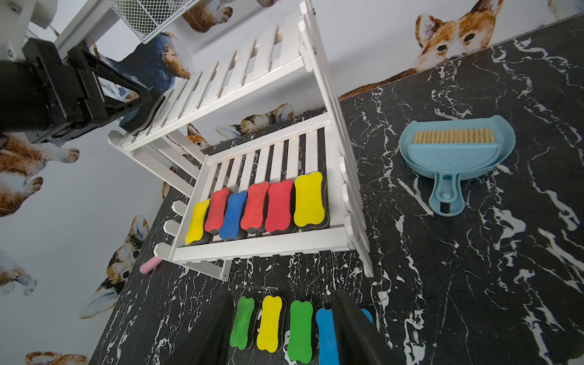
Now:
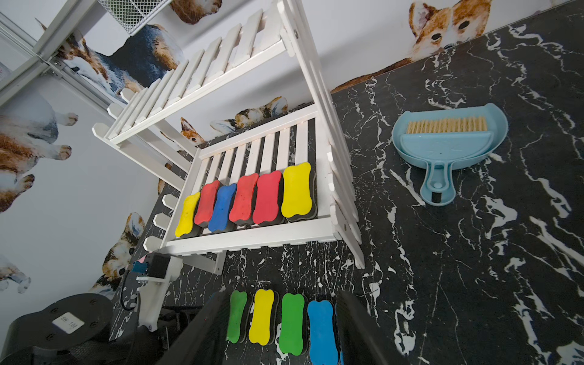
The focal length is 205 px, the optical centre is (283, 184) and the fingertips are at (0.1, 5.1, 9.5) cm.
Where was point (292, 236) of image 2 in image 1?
[305, 245]
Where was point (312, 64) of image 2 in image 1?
[326, 77]
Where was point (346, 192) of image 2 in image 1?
[356, 201]
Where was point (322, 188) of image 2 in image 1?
[334, 197]
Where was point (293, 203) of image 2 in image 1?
[306, 213]
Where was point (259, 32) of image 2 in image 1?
[275, 46]
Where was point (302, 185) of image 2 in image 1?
[314, 195]
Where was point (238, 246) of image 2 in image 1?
[250, 254]
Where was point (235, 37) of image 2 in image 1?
[251, 50]
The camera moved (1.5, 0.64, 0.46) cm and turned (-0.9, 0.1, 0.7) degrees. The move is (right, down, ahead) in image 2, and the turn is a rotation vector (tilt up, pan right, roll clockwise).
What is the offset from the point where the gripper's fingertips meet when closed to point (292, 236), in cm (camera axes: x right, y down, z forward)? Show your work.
Same point in image 1: (305, 245)
Lens distortion: small, but non-square pixels can throw off triangulation
Estimated depth ≈ 22.9 cm
Right of the camera ≈ 1.0 cm
Down from the camera ≈ 5.4 cm
Offset = (right, down, depth) - fingertips = (1.0, 5.4, 22.9) - (0.1, 5.1, 9.5) = (0.9, 0.3, 13.4) cm
Between the fingers? no
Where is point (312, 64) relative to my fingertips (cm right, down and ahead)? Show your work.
Same point in image 1: (326, 77)
Lens distortion: small
Without the rotation = (326, 77) rotated by (0.9, -0.1, -0.7) degrees = (325, 72)
Shift in x = 325 - 312 = 13 px
Pixels from centre = 325 - 283 = 42 px
Depth = (focal length · move right - pixels from centre · move ahead) / shift = (205 · 1.5 - 42 · 0.46) / 13 = (307.5 - 19.32) / 13 = 288.18 / 13 = 22.2 cm
Right of the camera ≈ 3.2 cm
Down from the camera ≈ -12.2 cm
Offset = (right, down, depth) - fingertips = (3.2, -12.2, 22.2) - (0.1, 5.1, 9.5) = (3.1, -17.3, 12.7) cm
Between the fingers? no
